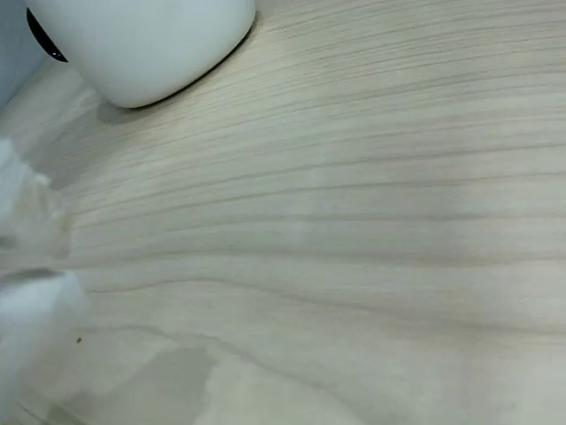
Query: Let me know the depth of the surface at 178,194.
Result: I'd say 14.3 cm.
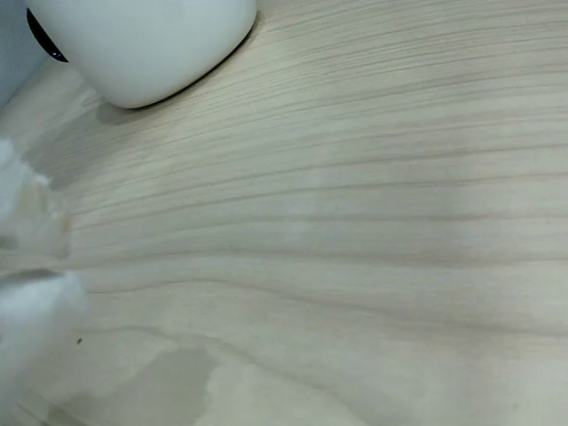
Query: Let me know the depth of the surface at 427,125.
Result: I'd say 11.4 cm.
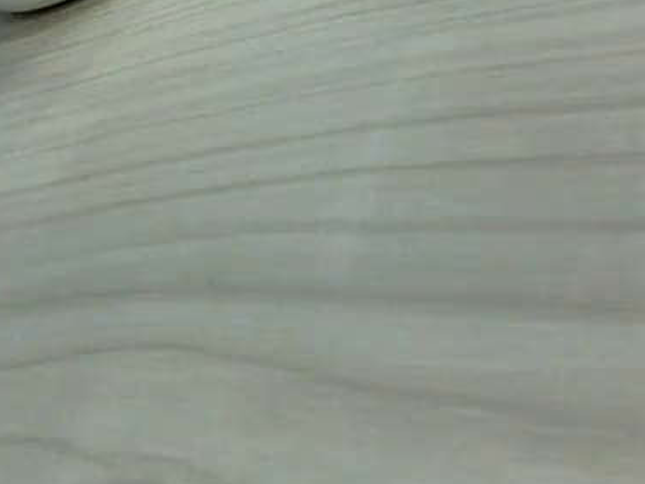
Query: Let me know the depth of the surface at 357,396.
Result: I'd say 9.6 cm.
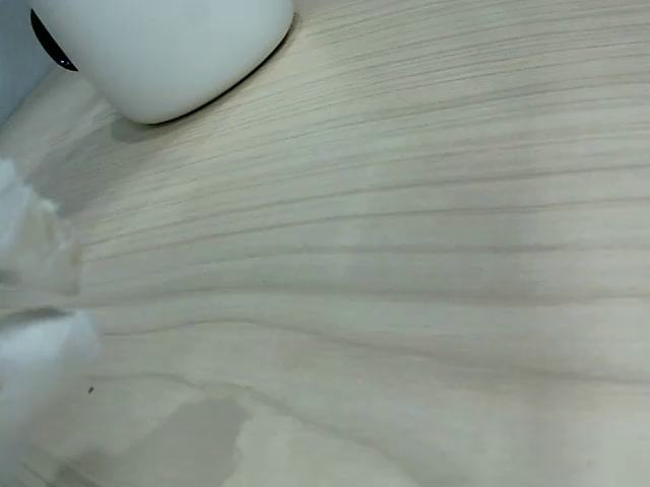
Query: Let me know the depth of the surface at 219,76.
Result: I'd say 18.3 cm.
